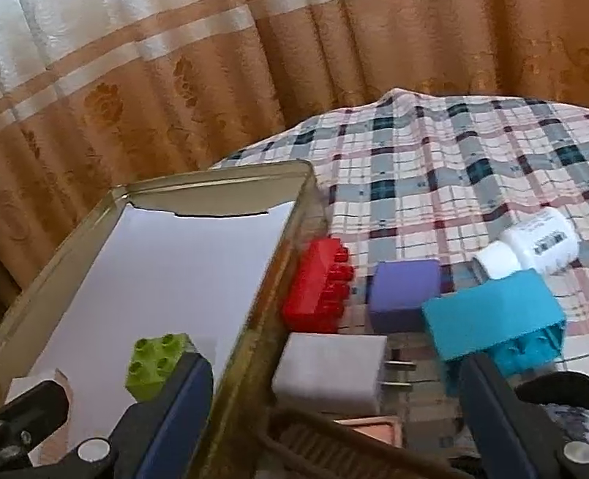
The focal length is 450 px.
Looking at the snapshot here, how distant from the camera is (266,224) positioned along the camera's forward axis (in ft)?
1.15

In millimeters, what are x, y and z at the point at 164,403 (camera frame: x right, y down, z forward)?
(-29, 35, 91)

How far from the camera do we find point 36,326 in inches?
11.77

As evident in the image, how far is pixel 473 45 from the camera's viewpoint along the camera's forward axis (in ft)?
1.71

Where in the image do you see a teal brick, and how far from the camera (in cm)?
(497, 321), 18.9 cm

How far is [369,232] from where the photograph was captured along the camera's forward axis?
0.32m

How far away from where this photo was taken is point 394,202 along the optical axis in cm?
33.8

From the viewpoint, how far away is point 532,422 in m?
0.08

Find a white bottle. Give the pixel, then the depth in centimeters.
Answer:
[534, 247], 21.3 centimeters

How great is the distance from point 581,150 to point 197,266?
318 mm

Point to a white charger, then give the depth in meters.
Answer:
[333,372], 0.210 meters

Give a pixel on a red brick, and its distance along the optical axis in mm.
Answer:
(318, 284), 249 mm

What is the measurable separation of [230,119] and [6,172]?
56.7 cm

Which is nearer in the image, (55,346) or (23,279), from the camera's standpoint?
(55,346)

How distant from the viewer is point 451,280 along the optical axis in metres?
0.26

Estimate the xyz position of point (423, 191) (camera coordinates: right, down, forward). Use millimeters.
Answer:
(100, -37, 338)

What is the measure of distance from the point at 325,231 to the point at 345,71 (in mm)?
370

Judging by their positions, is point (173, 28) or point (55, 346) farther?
point (173, 28)

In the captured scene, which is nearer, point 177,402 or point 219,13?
point 177,402

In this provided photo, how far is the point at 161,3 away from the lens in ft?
1.95

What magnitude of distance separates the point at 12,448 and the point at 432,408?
17.9cm

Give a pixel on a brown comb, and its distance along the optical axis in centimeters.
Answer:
(366, 460), 15.9 centimeters

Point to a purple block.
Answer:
[402,295]
